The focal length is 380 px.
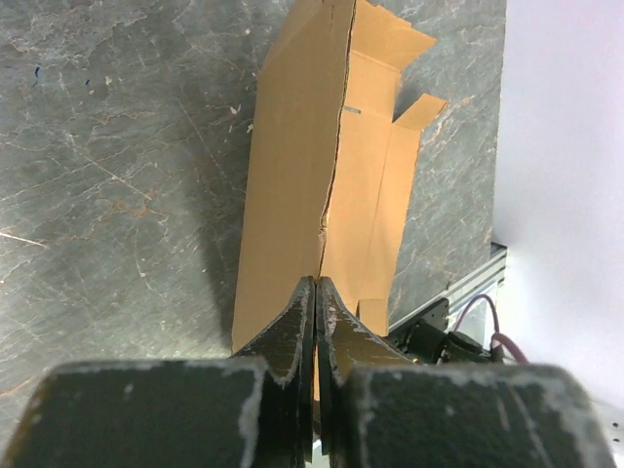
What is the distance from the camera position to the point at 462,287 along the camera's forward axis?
749 millimetres

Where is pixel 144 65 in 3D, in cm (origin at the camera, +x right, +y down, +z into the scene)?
(-14.5, -14.0, 31.6)

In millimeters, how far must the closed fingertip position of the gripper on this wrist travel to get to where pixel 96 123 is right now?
259

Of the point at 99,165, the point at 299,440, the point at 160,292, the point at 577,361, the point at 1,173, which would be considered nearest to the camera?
the point at 299,440

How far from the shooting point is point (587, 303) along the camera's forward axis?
0.736 m

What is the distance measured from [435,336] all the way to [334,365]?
60.3 cm

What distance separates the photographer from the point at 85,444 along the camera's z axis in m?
0.030

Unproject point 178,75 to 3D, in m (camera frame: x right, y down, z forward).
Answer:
(-0.123, -0.140, 0.334)

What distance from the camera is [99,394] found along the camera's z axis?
0.033 metres

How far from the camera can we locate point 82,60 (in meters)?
0.289

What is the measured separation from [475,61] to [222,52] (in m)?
0.433

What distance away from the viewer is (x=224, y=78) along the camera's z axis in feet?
1.183

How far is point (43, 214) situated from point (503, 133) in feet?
2.445

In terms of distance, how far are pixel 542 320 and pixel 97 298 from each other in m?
0.855

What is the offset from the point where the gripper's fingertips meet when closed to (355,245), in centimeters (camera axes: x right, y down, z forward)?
(5.4, -0.3, 37.9)

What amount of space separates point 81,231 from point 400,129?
402mm

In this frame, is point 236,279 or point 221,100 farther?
point 236,279

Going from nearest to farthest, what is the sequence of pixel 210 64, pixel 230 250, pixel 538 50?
pixel 210 64
pixel 230 250
pixel 538 50

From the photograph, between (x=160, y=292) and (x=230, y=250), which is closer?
(x=160, y=292)

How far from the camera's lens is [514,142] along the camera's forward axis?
28.53 inches

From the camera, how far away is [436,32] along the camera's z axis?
0.527 meters

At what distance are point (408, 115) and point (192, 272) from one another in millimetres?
339

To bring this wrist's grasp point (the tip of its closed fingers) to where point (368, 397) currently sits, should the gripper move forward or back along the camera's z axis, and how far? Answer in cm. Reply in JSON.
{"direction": "back", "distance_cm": 11.7}

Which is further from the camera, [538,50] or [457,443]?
[538,50]

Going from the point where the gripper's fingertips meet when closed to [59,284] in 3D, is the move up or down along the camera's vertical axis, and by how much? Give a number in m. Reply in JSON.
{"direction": "down", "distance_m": 0.023}

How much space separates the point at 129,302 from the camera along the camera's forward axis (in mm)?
356

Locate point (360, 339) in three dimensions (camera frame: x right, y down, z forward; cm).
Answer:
(0.9, 2.4, 8.5)
